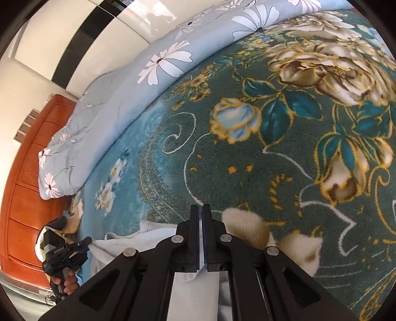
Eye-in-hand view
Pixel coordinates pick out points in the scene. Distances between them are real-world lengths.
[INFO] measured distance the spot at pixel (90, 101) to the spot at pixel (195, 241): 120.1 centimeters
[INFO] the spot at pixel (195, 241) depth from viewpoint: 8.0 centimeters
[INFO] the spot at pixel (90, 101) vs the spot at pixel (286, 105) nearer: the spot at pixel (286, 105)
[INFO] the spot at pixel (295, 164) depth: 12.1 centimeters
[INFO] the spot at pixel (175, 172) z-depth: 21.6 centimeters
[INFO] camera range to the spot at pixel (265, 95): 16.6 centimeters
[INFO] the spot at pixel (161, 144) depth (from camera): 26.5 centimeters
